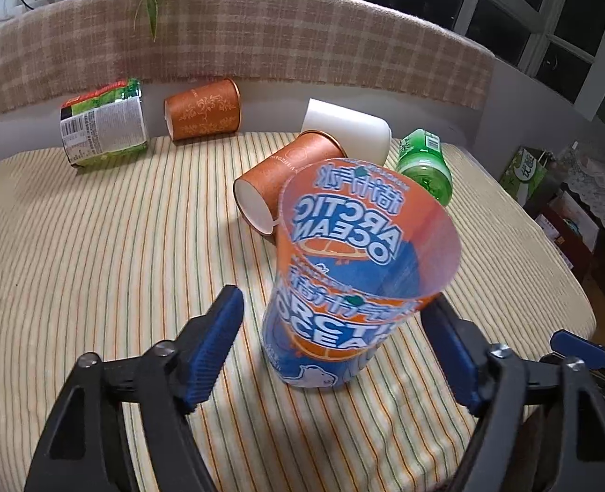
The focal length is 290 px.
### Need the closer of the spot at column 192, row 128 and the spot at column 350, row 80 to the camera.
the spot at column 192, row 128

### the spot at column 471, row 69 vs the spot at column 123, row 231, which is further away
the spot at column 471, row 69

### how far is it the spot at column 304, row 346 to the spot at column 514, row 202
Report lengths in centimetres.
42.7 cm

